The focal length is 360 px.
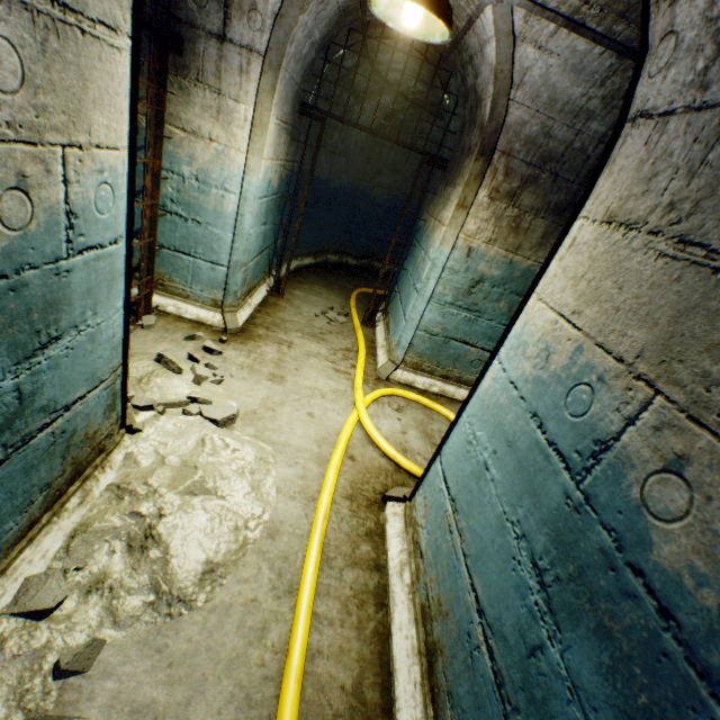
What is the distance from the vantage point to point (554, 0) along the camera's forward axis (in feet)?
6.95

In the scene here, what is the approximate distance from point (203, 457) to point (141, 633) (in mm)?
819

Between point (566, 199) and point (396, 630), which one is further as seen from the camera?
point (566, 199)

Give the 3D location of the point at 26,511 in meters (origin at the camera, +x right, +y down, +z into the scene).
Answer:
(-1.29, 0.58, 1.39)

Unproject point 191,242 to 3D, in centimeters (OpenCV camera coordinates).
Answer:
(-154, -107, 329)

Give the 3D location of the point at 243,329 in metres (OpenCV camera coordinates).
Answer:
(-1.22, -0.32, 3.78)

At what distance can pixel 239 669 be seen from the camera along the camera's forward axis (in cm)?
143

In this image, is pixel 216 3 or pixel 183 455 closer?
pixel 183 455

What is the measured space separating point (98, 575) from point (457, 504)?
61.3 inches

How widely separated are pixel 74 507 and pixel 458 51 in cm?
428

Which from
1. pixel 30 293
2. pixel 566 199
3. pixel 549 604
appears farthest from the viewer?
pixel 566 199

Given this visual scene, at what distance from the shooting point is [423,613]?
1.66 meters

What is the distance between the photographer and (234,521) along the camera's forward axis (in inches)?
74.4

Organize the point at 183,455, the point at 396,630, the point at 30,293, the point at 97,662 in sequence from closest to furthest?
the point at 30,293, the point at 97,662, the point at 396,630, the point at 183,455

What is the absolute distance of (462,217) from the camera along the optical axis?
316cm

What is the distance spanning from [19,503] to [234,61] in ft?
10.1

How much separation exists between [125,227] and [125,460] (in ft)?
4.02

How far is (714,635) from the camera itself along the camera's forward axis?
2.14 feet

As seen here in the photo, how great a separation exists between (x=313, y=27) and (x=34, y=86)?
2.85 metres

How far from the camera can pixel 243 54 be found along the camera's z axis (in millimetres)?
2641

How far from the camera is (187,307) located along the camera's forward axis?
140 inches

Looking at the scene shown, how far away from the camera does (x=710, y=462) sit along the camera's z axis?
0.74m

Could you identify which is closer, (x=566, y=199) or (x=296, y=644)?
(x=296, y=644)
